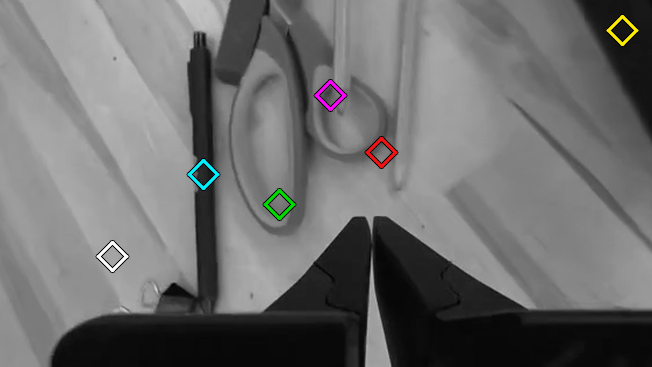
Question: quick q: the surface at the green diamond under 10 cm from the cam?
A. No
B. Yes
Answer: A

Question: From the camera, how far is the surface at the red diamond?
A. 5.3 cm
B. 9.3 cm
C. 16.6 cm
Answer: C

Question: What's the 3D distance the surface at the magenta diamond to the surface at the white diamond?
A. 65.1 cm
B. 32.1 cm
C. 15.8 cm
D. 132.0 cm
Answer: C

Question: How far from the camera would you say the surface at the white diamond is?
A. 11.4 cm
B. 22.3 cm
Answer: B

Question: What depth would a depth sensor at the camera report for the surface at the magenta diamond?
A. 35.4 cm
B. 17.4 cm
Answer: B

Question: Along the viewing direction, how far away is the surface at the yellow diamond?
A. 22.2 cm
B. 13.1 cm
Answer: B

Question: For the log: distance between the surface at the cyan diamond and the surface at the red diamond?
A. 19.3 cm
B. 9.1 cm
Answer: B

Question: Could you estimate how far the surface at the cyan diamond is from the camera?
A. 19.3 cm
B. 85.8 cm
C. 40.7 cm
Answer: A

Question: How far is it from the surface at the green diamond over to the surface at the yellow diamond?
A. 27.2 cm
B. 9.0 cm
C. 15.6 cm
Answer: C

